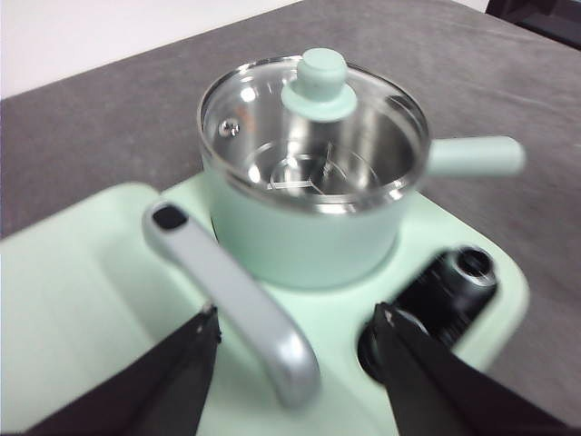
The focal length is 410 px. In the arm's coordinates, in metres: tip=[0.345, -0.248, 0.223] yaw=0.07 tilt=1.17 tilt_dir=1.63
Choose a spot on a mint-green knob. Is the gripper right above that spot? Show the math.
Mint-green knob: at (320, 95)
Where the gripper would land: (295, 426)
Error right in the picture ≈ 0.015 m
Error up in the picture ≈ 0.160 m
Picture right, in the arm's axes = (cos(yaw), sin(yaw)) = (cos(0.07), sin(0.07)) = (0.998, 0.070)
Picture up, in the arm's axes = (-sin(yaw), cos(yaw)) = (-0.070, 0.998)
Move = error right · picture right + error up · picture up = 0.015 · (0.998, 0.070) + 0.160 · (-0.070, 0.998) = (0.004, 0.161) m
New position = tip + move = (0.345, -0.248) + (0.004, 0.161) = (0.349, -0.087) m
Length of the move = √(0.004² + 0.161²) = 0.161 m
Lined up (within 0.02 m)? 0.161 ≥ 0.02, so no
